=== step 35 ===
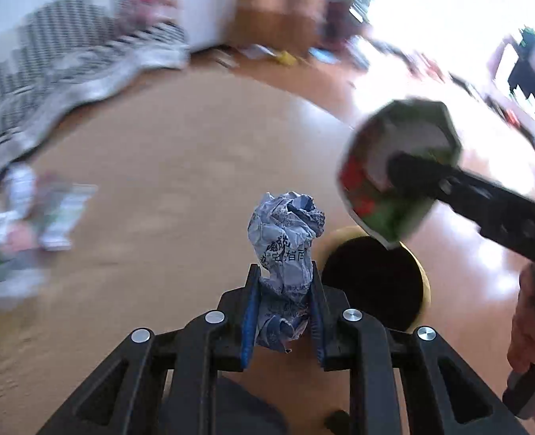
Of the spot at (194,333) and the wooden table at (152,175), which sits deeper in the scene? the wooden table at (152,175)
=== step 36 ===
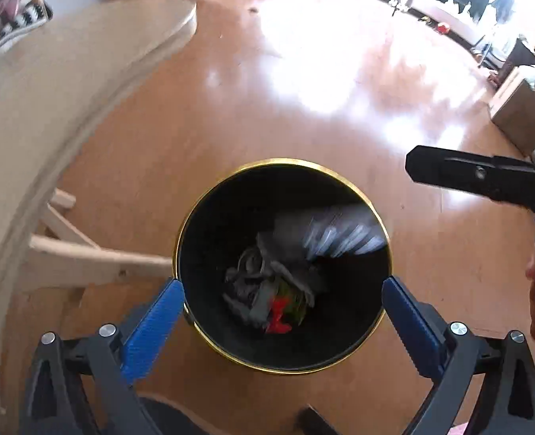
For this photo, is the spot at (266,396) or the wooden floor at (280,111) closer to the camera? the spot at (266,396)
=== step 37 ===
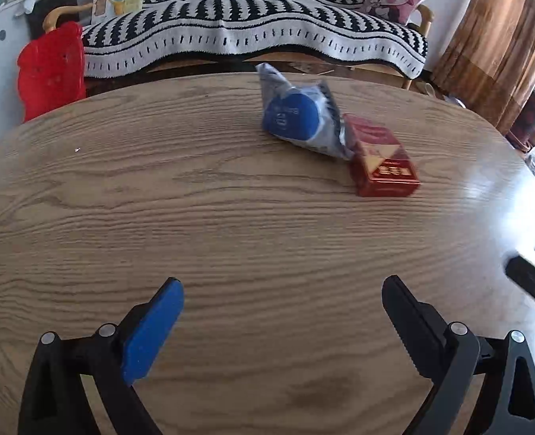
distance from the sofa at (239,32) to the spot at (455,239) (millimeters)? 816 millimeters
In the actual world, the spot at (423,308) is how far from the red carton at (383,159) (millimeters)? 147 millimeters
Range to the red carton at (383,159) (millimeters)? 188 millimeters
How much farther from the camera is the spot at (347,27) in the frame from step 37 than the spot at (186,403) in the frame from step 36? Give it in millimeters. 264 millimeters
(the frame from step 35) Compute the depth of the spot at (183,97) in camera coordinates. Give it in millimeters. 428 millimeters
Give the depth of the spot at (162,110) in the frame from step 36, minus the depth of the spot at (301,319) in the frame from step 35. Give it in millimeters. 588 millimeters
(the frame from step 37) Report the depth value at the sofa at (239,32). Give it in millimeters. 627 millimeters
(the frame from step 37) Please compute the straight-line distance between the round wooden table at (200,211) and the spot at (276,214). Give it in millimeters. 56 millimeters
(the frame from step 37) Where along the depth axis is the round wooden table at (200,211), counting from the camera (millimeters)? 176 millimeters
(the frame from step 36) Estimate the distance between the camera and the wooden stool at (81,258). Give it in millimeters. 197 millimeters
